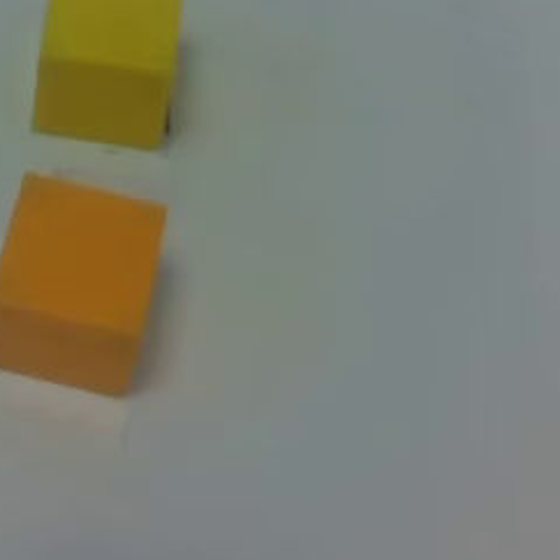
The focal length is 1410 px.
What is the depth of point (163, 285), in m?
0.407
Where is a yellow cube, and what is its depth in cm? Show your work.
Location: (109, 42)
Edge pixels: (42, 43), (177, 62)
Apparent span = √((177 - 42)² + (62 - 43)²) = 136 px
Actual span ≈ 4.0 cm
Depth = focal length × actual span / apparent span = 1410 × 4.0 / 136 = 41.5 cm
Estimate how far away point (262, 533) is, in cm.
36.5
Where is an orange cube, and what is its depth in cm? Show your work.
Location: (79, 262)
Edge pixels: (50, 381), (96, 190)
Apparent span = √((96 - 50)² + (381 - 190)²) = 196 px
Actual span ≈ 5.3 cm
Depth = focal length × actual span / apparent span = 1410 × 5.3 / 196 = 38.1 cm
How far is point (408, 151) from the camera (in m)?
0.447
